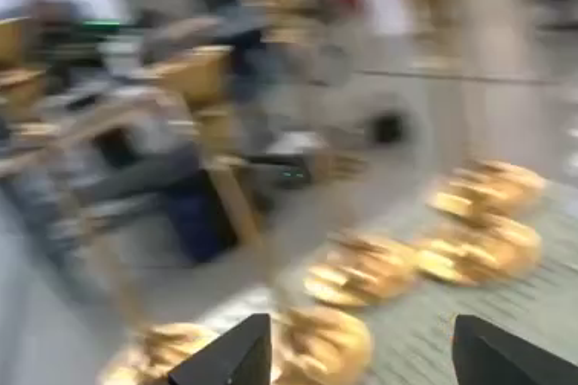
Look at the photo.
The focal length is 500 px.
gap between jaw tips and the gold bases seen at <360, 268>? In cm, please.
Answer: about 19.8cm
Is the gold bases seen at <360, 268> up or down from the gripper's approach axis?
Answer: down
